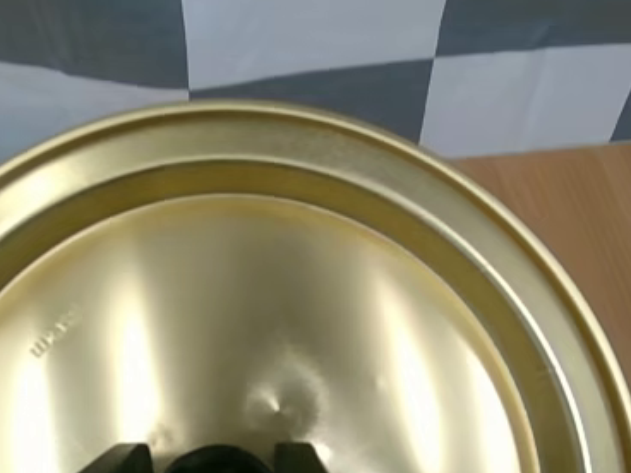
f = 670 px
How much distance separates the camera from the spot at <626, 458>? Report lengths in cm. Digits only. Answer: 14.1
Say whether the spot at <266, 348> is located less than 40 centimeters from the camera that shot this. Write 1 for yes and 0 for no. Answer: 1
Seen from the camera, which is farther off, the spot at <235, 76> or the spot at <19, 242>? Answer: spot at <235, 76>
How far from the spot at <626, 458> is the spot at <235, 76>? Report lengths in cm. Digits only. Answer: 31.3
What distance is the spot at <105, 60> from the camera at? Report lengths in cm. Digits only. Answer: 37.4
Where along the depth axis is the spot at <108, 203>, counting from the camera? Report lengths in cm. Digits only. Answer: 15.5
